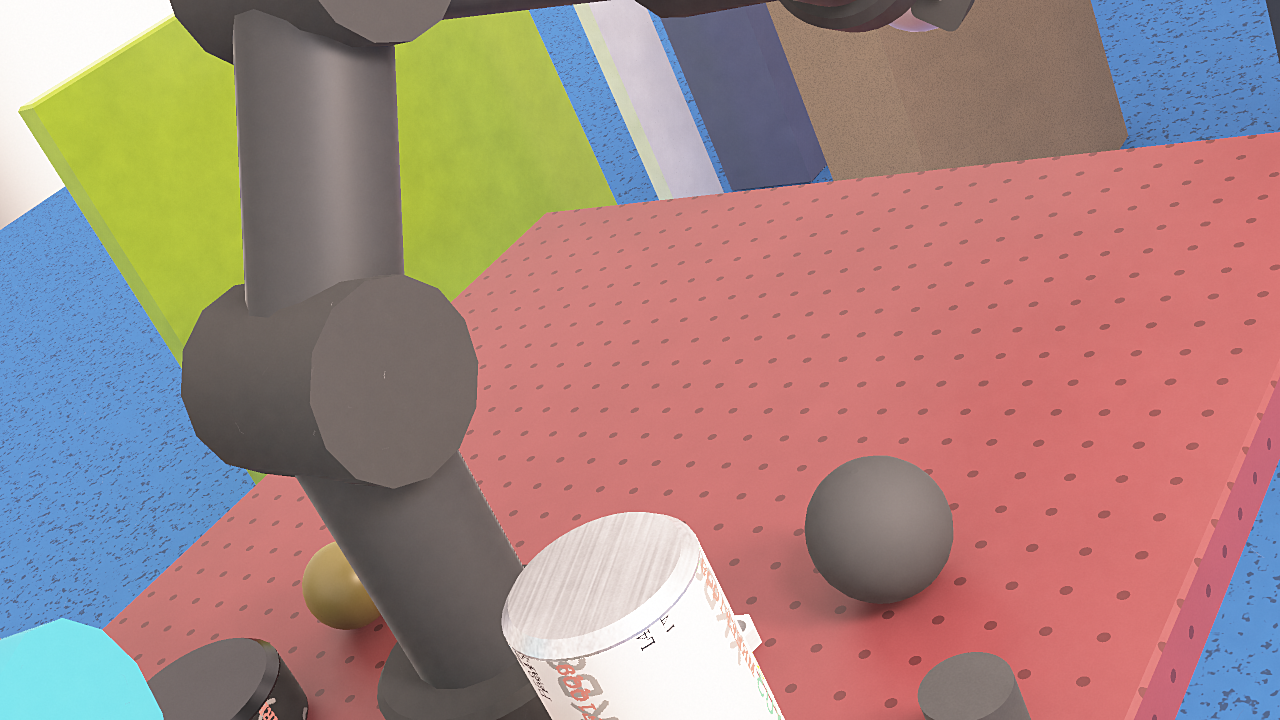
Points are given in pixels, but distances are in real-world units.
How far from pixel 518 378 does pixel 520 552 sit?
18.5 centimetres

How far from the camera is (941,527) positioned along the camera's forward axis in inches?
22.25

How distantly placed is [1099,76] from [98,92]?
1404 mm

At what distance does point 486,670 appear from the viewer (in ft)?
1.936

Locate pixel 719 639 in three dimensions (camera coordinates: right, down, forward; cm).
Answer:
(2.4, 8.4, 45.8)

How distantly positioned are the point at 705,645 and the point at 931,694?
9.0 cm

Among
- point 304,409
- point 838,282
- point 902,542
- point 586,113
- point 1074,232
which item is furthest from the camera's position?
point 586,113

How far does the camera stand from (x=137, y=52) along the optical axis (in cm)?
191.1

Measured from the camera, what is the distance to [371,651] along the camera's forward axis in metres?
0.709

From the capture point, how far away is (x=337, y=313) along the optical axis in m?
0.514

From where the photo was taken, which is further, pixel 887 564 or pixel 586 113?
pixel 586 113

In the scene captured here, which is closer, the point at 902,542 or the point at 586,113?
the point at 902,542

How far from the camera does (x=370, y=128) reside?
0.538m

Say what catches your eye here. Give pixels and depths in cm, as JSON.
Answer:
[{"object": "ball", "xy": [879, 529], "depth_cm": 55.7}]

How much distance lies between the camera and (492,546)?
585mm

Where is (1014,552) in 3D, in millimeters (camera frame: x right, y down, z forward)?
(145, 74, 586)

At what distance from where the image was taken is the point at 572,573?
0.468 metres

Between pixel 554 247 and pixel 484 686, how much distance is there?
0.504 metres
